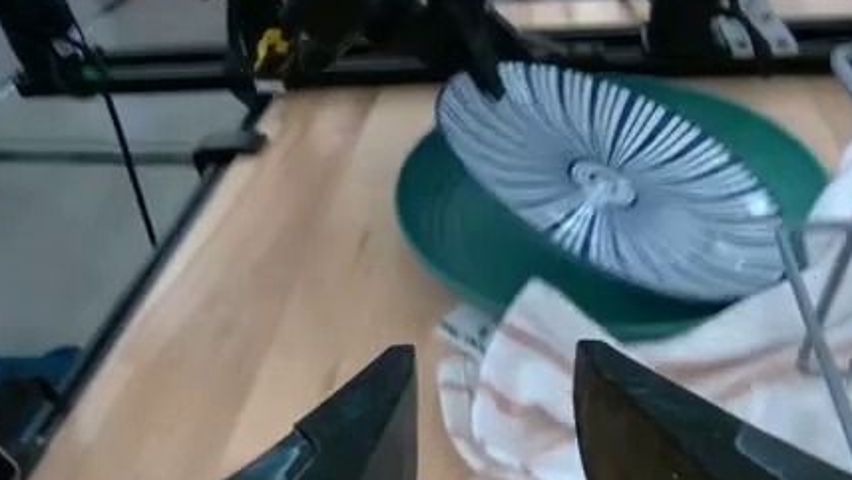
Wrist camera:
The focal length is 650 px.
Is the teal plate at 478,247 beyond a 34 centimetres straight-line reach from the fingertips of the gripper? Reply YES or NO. NO
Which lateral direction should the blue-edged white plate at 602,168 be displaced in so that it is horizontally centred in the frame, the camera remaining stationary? Left
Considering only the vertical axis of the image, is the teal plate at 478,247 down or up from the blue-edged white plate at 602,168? Down
